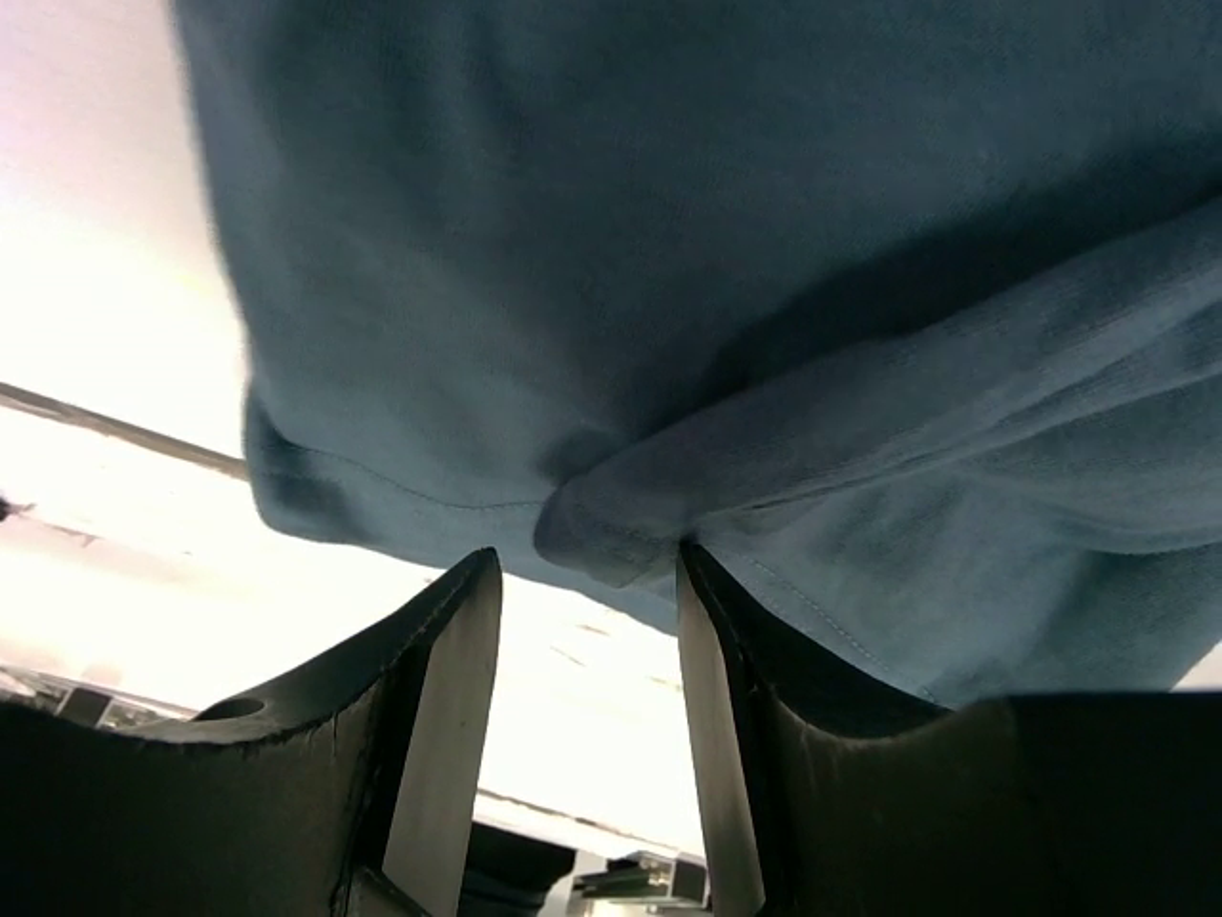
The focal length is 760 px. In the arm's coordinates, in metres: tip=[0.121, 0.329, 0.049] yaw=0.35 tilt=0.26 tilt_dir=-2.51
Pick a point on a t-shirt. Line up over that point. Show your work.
T-shirt: pixel (669, 230)
Where the gripper would land: (597, 531)
Offset right in the picture ≈ 0.011 m
Offset up in the picture ≈ 0.071 m
Picture right, in the arm's axes = (cos(yaw), sin(yaw)) = (cos(0.35), sin(0.35)) = (0.939, 0.343)
Picture up, in the arm's axes = (-sin(yaw), cos(yaw)) = (-0.343, 0.939)
Move = offset right · picture right + offset up · picture up = 0.011 · (0.939, 0.343) + 0.071 · (-0.343, 0.939) = (-0.014, 0.070) m
Target = tip + move = (0.121, 0.329) + (-0.014, 0.070) = (0.107, 0.399) m
Distance to move = √((-0.014)² + 0.070²) = 0.071 m
Lined up already (within 0.02 m)? 0.071 ≥ 0.02, so no
